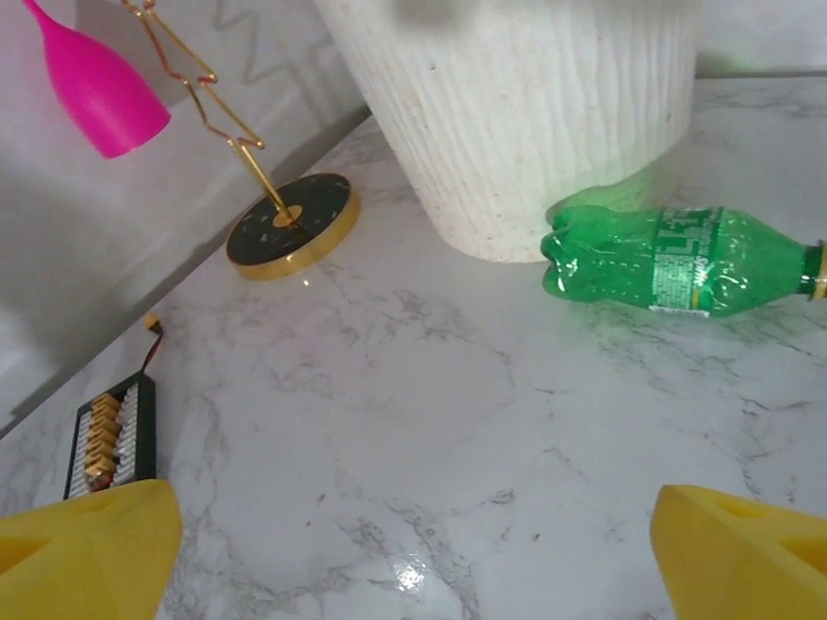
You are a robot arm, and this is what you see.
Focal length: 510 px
Q: whats the distance to the green bottle from the gripper fingers
(a) 24.0 cm
(b) 48.6 cm
(c) 98.7 cm
(d) 11.8 cm
A: (a) 24.0 cm
